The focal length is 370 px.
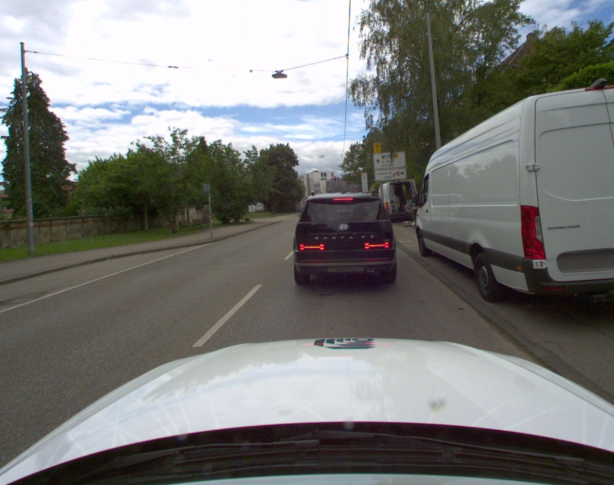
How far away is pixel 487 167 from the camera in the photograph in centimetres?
472

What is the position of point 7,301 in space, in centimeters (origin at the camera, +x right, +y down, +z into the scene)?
(-589, 109, 806)

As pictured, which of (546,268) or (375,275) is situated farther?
(375,275)

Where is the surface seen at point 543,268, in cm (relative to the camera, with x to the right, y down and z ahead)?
(251, 27, 372)

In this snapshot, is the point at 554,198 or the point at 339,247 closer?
the point at 554,198

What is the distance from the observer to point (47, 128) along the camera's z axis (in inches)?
1825

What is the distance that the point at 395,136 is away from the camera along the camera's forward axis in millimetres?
21337

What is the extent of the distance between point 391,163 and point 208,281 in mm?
16977

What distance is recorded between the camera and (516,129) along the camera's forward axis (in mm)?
3896

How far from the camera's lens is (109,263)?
13207 millimetres

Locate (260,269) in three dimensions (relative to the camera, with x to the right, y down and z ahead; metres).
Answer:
(-1.03, 0.57, 8.75)

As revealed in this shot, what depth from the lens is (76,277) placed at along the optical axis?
10.7 meters

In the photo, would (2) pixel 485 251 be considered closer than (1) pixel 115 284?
Yes

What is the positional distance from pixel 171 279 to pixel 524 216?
7166 mm

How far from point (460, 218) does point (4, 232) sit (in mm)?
20339

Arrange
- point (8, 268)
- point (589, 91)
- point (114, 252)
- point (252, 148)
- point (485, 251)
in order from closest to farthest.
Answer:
point (589, 91), point (485, 251), point (8, 268), point (114, 252), point (252, 148)

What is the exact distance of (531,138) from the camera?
12.3 ft

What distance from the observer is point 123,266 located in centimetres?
1224

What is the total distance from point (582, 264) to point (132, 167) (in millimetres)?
26715

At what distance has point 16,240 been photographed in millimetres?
18817

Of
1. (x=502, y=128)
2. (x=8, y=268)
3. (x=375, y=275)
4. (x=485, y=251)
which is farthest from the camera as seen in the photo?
(x=8, y=268)

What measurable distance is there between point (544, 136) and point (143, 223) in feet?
107

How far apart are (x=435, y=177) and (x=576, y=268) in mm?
4034
